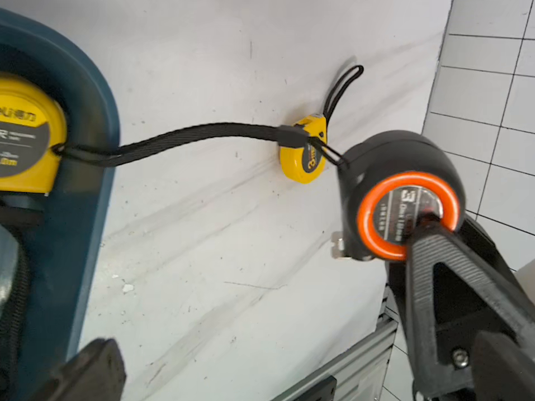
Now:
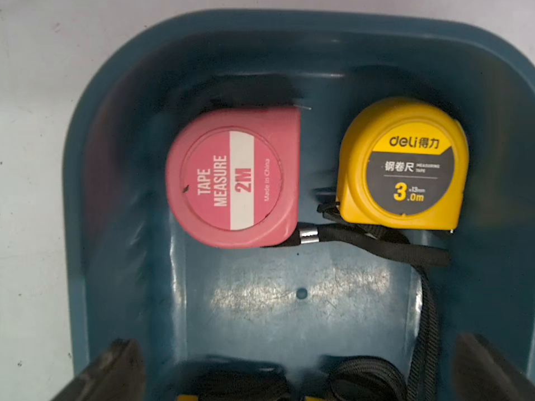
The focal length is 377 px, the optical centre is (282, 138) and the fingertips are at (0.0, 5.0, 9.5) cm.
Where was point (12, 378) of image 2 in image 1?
out of view
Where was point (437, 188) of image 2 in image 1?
[31, 155]
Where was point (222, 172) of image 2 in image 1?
out of view
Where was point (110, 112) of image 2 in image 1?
out of view
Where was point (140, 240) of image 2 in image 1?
out of view
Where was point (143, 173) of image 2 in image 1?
out of view
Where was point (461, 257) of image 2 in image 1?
[52, 217]
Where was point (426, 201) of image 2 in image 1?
[18, 166]
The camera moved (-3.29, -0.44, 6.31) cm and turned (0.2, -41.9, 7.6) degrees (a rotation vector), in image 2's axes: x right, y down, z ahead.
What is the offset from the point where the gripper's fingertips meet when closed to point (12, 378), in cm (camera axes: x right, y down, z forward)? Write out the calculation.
Same point in image 1: out of view, so can't triangulate
Estimated depth: about 18.6 cm
Right of the camera: about -13.4 cm
Down from the camera: about 11.2 cm
From the fingertips = (right, down, depth) - fingertips = (-13.4, 11.2, 18.6) - (0.0, 5.0, 9.5) = (-13.4, 6.2, 9.1) cm
Would the fingertips close on that exact spot? no
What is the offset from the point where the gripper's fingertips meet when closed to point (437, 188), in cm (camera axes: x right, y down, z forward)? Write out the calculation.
Same point in image 1: (31, 155)
Lens distortion: small
Corrected for the turn = (31, 155) rotated by (-0.2, 41.9, -7.6) degrees = (340, 164)
Parallax in x = 340 - 437 = -97 px
Pixels from centre = 340 - 282 = 58 px
Depth = (focal length * move right - pixels from centre * move ahead) / parallax = (377 * (-3.29) - 58 * 6.31) / (-97) = (-1240.33 - 365.98) / (-97) = -1606.31 / (-97) = 16.6 cm
Right of the camera = (x - centre x) * depth / focal length = (437 - 282) * 16.6 / 377 = 6.8 cm
Down from the camera = (y - centre y) * depth / focal length = (188 - 138) * 16.6 / 377 = 2.2 cm
From the fingertips = (right, down, depth) - fingertips = (6.8, 2.2, 16.6) - (0.0, 5.0, 9.5) = (6.8, -2.8, 7.1) cm
Would the fingertips close on that exact spot? no
